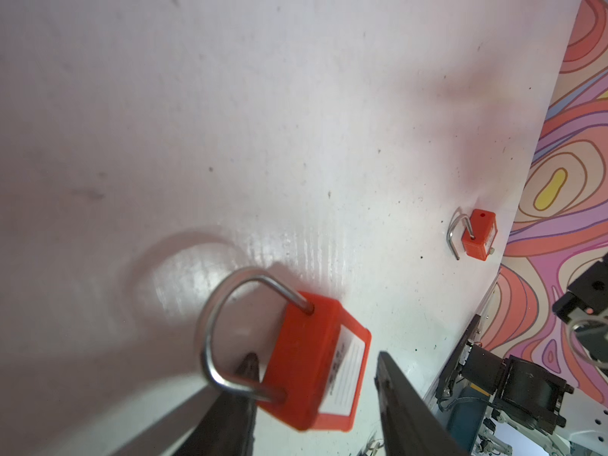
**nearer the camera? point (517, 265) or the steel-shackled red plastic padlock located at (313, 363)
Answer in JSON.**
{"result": "steel-shackled red plastic padlock located at (313, 363)"}

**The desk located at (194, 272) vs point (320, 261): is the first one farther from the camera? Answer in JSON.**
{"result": false}

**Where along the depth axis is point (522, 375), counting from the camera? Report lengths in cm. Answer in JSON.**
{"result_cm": 39}

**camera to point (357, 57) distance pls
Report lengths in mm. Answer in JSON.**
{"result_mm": 88}

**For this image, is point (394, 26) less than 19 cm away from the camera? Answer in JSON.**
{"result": true}

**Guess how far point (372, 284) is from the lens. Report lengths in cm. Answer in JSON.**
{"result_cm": 15}

